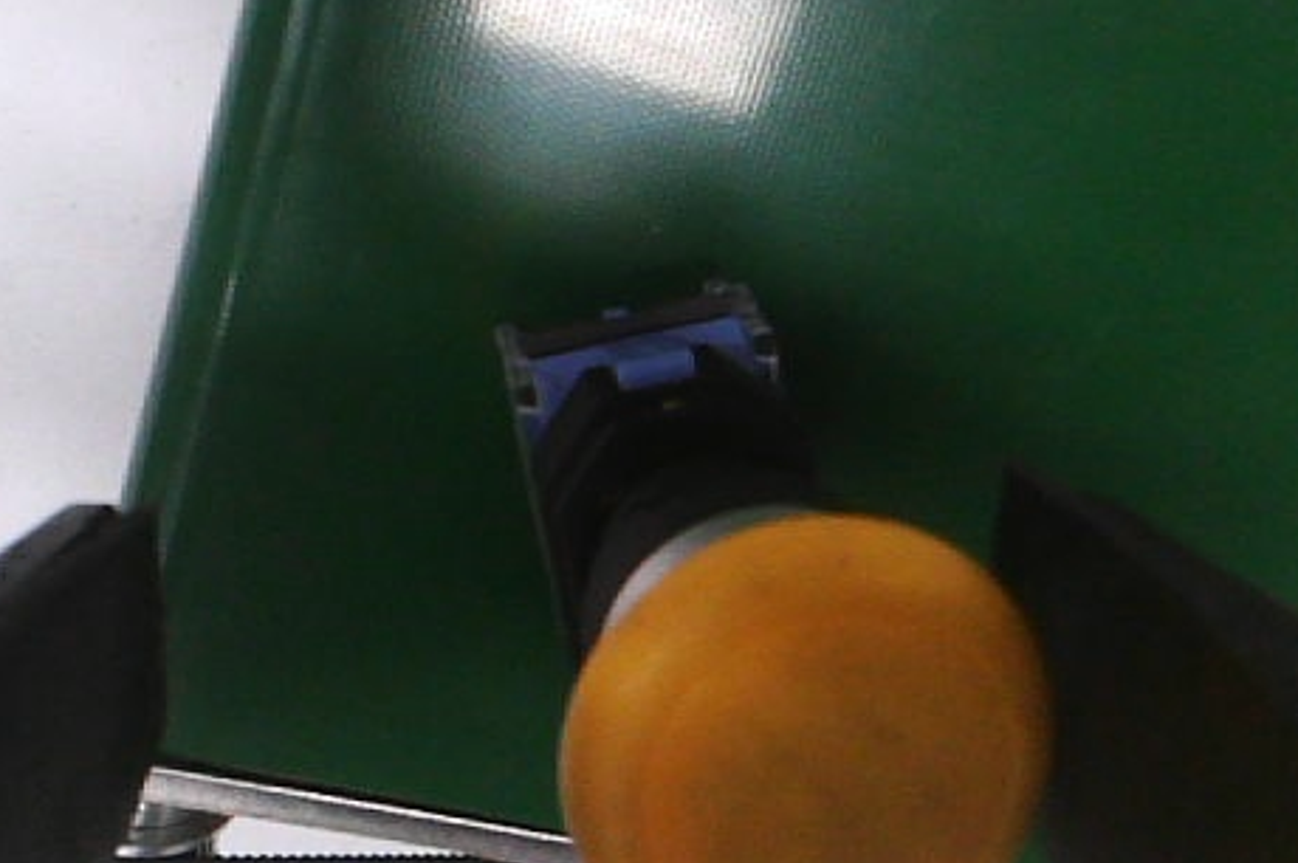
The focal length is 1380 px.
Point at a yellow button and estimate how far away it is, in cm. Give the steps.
Pixel: (808, 740)
Opposite edges: (562, 748), (1048, 748)
Span in the image = 1048 - 562 = 486 px
Real span ≈ 3.6 cm
Distance = focal length × real span / span in the image = 1380 × 3.6 / 486 = 10.2 cm
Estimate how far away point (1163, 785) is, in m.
0.091
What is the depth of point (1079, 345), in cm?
17.8
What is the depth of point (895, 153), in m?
0.170
